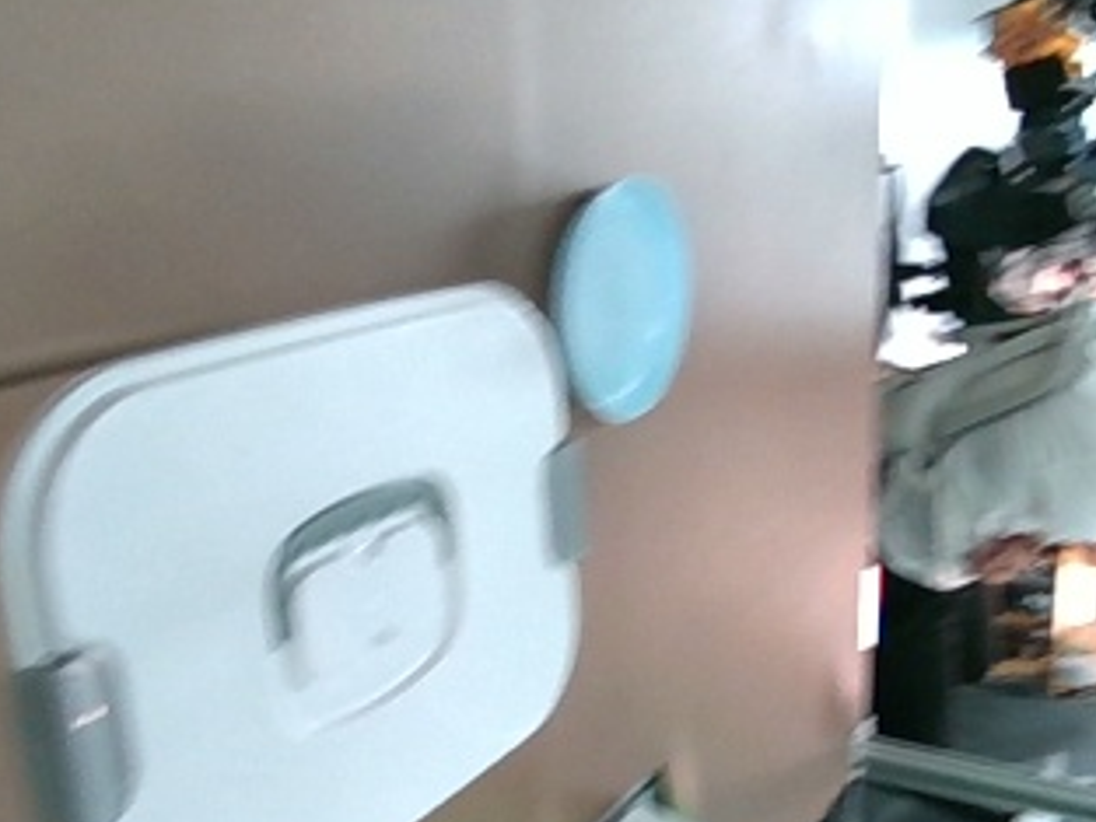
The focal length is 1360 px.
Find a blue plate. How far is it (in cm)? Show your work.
Location: (625, 253)
Edge pixels: (621, 183), (621, 421)
Apparent size = 421 - 183 = 238 px
Actual size ≈ 18.0 cm
Depth = focal length × actual size / apparent size = 1360 × 18.0 / 238 = 102.9 cm
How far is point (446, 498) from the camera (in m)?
0.63
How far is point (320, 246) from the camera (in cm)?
75.9
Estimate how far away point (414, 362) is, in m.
0.60
